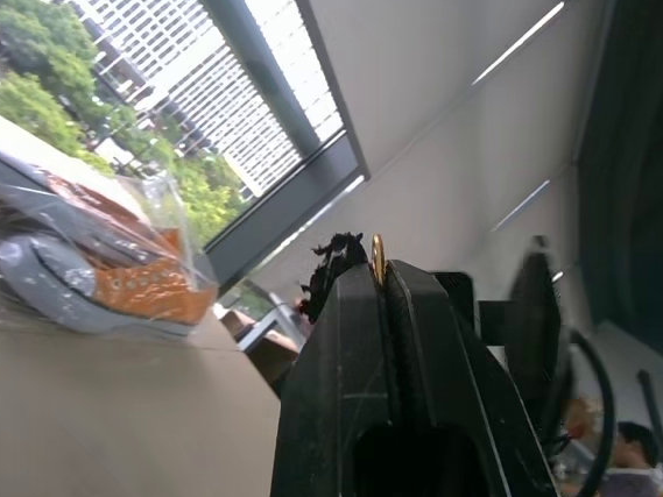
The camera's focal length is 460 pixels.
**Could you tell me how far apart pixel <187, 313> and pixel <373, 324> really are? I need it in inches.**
18.9 inches

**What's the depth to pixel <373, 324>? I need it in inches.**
2.7 inches

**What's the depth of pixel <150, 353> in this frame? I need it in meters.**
0.494 meters

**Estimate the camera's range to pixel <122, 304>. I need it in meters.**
0.420 meters

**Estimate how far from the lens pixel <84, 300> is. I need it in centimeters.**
37.2 centimeters

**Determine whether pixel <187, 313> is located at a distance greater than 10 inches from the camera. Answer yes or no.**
yes

